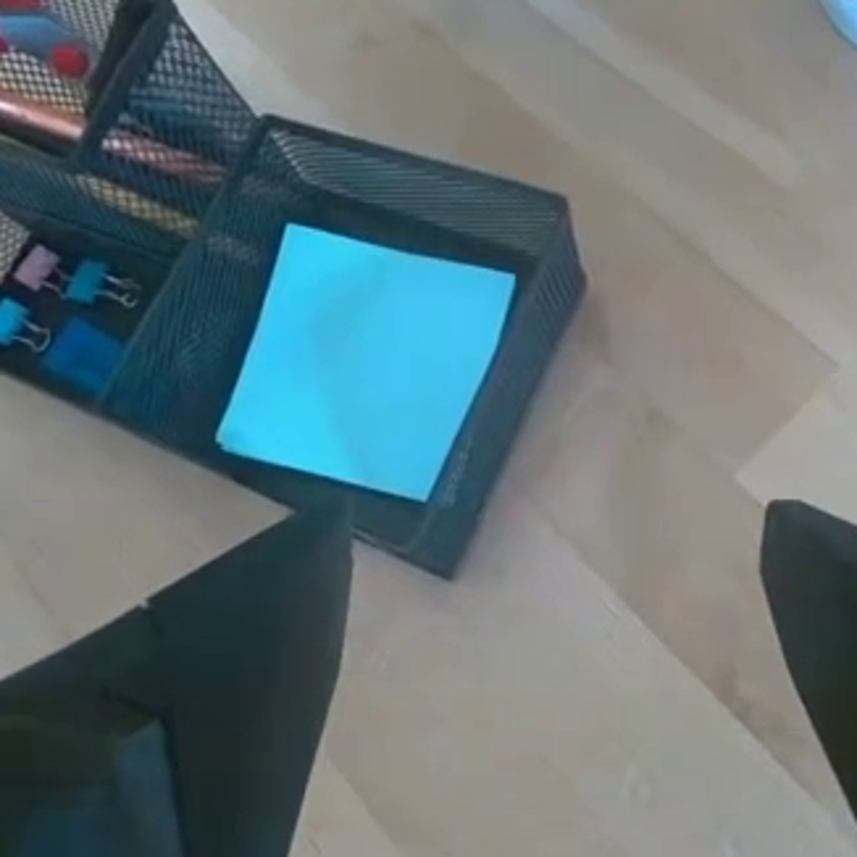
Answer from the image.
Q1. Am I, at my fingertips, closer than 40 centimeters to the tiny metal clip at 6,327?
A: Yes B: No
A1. A: Yes

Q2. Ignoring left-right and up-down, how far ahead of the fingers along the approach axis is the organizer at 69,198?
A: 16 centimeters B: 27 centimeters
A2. A: 16 centimeters

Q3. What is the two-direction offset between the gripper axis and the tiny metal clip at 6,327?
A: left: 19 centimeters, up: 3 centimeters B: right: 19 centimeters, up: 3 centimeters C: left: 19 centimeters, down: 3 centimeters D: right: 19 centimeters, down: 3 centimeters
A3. C: left: 19 centimeters, down: 3 centimeters

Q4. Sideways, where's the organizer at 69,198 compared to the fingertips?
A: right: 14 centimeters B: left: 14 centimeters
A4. B: left: 14 centimeters

